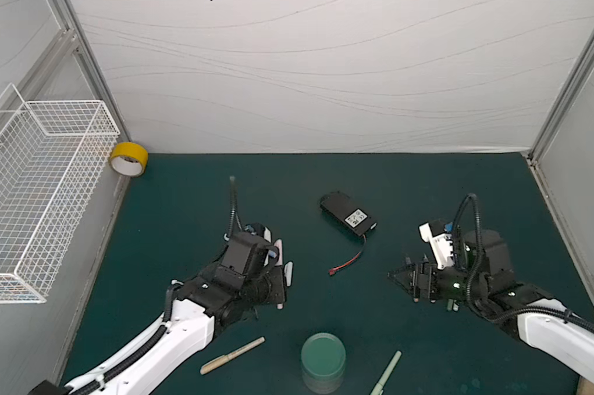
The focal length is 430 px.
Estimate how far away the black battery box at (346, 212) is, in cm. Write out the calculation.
Physical span ≈ 15.9 cm
Edges: (324, 192), (368, 231)
Span in pixels = sqrt((368 - 324)^2 + (231 - 192)^2) = 59 px
Distance from the camera = focal length * physical span / span in pixels = 430 * 15.9 / 59 = 115.9 cm
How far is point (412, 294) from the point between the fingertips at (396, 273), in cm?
8.8
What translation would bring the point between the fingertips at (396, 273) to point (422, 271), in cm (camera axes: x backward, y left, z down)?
8.2, -3.1, -2.0
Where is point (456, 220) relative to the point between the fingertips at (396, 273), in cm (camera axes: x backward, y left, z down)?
9.5, -9.0, -11.3
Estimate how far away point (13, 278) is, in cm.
54.8
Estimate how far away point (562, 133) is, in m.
1.176
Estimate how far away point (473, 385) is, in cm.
83.8
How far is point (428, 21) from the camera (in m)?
0.961
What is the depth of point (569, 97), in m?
1.099
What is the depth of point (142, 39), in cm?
98.7
